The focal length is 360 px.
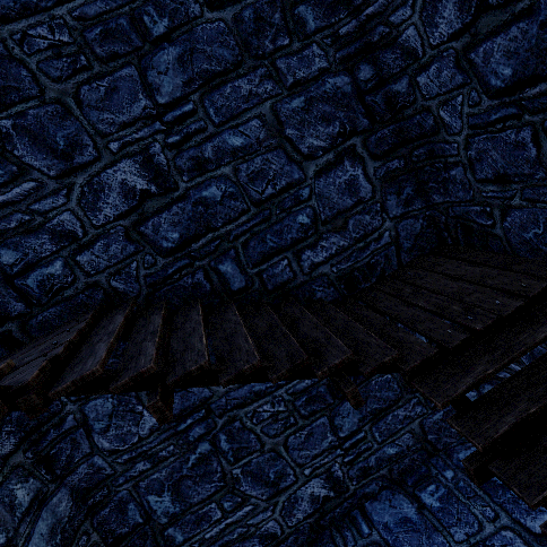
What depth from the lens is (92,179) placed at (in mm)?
3984

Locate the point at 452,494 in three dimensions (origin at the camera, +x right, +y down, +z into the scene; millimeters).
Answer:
(2557, 3150, 5284)

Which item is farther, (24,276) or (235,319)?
(24,276)

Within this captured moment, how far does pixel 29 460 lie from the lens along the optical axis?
4.19m

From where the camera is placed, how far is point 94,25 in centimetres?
371

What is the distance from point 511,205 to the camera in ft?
12.5

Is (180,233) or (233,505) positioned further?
(233,505)

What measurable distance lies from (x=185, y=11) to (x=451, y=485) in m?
7.11

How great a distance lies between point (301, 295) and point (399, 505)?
3.56 meters

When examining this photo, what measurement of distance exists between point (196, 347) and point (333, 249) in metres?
2.52

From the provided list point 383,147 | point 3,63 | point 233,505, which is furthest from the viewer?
point 233,505

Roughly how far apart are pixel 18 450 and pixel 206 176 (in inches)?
149

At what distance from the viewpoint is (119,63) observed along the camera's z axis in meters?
3.83

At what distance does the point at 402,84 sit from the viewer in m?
4.25

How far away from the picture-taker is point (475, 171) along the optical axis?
400 cm

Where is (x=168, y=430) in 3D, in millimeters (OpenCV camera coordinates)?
(-1371, 2038, 4769)

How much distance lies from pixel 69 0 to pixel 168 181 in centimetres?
201

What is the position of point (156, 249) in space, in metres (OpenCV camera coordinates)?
(-1.40, -0.30, 4.29)

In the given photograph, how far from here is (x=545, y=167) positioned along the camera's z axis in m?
3.24

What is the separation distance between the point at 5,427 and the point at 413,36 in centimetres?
618

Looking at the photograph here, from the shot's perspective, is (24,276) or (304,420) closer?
(24,276)

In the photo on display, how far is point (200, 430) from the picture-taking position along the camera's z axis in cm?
488

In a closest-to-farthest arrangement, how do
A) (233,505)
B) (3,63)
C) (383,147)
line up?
(3,63) → (383,147) → (233,505)
